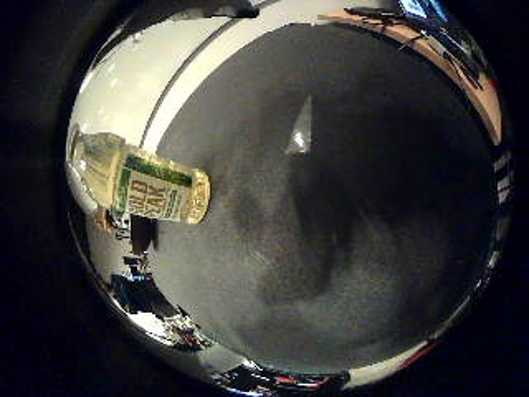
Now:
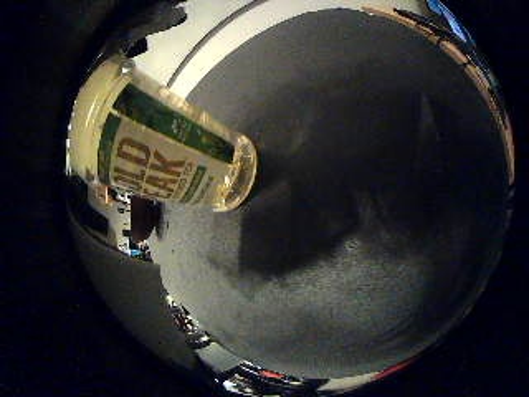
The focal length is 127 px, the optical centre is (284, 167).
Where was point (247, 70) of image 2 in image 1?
[211, 101]
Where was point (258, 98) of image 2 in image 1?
[214, 126]
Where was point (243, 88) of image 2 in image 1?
[207, 118]
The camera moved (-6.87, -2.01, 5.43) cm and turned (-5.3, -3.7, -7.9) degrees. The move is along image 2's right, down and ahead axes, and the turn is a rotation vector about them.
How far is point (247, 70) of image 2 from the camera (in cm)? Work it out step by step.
In image 1: (211, 101)
Lens distortion: too large to triangulate
Depth by eye ≈ 21.7 cm
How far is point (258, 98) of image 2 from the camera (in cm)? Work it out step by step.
In image 1: (214, 126)
Lens distortion: too large to triangulate
Depth by eye ≈ 15.5 cm
